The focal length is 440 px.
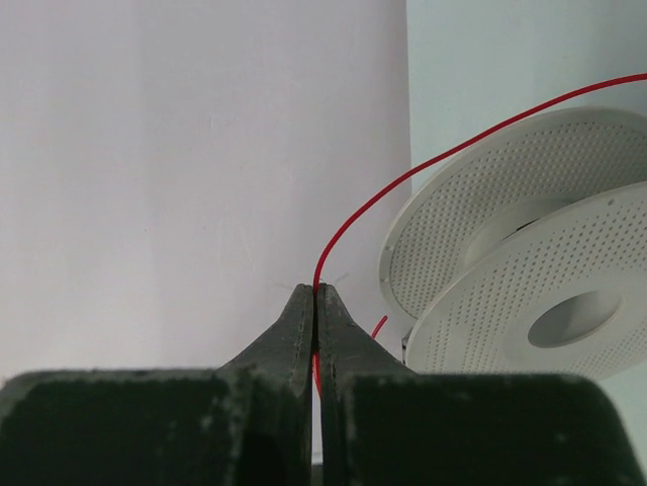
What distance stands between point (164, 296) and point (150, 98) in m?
0.332

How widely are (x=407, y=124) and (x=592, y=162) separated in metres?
0.579

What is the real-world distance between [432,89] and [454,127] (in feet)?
0.324

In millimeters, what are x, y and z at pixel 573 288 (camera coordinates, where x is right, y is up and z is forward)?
(128, -23, 223)

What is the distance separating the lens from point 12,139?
2.253ft

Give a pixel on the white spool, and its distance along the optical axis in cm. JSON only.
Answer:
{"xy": [545, 233], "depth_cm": 19.6}

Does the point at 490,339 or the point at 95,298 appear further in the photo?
the point at 95,298

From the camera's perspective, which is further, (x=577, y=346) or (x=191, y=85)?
(x=191, y=85)

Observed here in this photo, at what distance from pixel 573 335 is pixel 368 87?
2.029 feet

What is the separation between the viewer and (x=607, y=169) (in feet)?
0.817

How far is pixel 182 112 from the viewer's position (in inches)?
28.69

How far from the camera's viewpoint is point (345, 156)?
78.1 centimetres

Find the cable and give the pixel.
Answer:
(362, 208)

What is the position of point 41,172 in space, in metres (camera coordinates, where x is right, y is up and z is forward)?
(-0.457, 0.114, 0.695)

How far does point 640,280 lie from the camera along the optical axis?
0.744 ft

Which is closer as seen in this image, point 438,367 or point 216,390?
point 216,390

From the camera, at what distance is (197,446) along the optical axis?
3.1 cm

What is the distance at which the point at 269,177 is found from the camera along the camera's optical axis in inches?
29.94

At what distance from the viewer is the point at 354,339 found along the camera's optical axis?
3.76 inches
